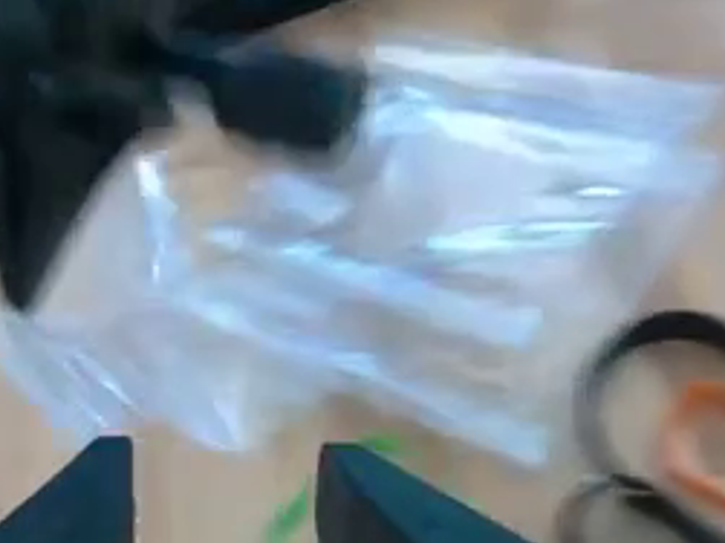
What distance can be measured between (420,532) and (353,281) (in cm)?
31.8

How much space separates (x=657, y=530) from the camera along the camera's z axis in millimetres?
304

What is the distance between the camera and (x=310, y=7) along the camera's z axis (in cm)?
54.3

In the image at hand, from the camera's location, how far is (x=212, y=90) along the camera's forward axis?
0.26 m

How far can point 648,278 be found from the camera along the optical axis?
36.8 cm

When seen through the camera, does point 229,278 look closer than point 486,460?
No

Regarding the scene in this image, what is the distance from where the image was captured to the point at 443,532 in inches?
3.23

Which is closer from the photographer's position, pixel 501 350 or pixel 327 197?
pixel 501 350

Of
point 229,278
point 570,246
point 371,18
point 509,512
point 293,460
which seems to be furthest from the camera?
point 371,18

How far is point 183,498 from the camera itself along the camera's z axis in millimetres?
347

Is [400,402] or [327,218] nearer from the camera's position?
[400,402]

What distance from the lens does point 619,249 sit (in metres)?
0.38

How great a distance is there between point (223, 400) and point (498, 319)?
11.0 centimetres

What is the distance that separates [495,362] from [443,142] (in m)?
0.13

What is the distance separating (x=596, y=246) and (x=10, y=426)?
0.25 meters

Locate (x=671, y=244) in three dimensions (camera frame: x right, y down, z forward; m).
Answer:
(0.110, -0.009, 0.376)

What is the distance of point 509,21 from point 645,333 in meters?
0.20

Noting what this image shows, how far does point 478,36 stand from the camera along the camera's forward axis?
49.0 cm

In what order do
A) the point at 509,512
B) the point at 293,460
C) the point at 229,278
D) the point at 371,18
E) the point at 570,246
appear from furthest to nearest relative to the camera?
the point at 371,18
the point at 229,278
the point at 570,246
the point at 293,460
the point at 509,512

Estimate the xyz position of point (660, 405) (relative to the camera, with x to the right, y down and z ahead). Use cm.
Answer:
(9.4, 4.5, 33.2)

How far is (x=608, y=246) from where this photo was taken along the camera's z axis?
382 mm

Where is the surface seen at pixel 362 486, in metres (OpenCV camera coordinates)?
(0.000, 0.021, 0.092)

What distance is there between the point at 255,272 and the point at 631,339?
0.16 metres
